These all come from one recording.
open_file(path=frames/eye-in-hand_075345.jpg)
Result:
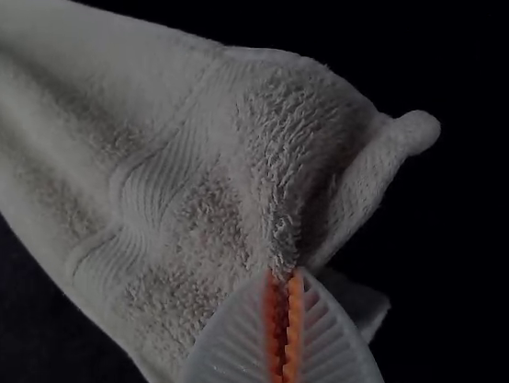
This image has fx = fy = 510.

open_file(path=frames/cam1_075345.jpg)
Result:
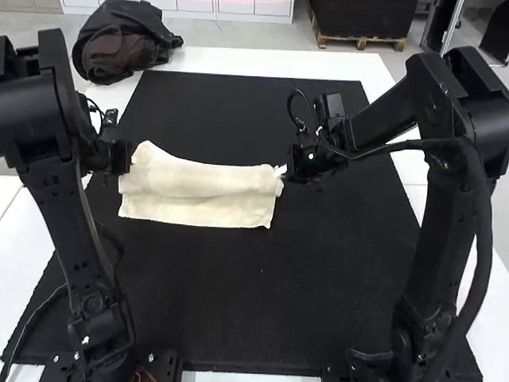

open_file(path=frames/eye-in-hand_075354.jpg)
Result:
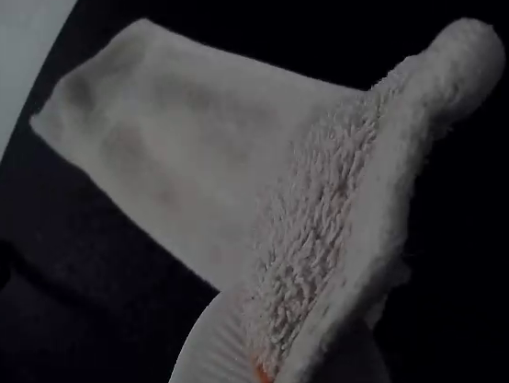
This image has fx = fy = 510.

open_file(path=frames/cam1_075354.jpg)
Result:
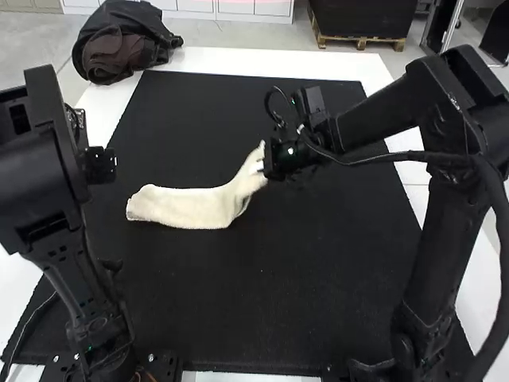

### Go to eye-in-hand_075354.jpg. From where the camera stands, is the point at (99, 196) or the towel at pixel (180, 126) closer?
the towel at pixel (180, 126)

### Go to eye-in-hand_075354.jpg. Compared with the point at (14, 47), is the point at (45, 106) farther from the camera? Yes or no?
no

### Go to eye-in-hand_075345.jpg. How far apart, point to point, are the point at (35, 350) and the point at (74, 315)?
approximately 0.051m

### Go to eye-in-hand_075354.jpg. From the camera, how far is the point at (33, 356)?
approximately 0.388m

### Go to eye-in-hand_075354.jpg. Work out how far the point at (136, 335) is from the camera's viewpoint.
approximately 0.308m

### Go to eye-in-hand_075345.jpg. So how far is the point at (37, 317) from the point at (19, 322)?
approximately 0.026m

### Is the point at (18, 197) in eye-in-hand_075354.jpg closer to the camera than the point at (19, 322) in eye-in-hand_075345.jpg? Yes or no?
no

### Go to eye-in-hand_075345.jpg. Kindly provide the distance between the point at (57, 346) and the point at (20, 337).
approximately 0.045m

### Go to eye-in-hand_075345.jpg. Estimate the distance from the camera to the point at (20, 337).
approximately 0.290m

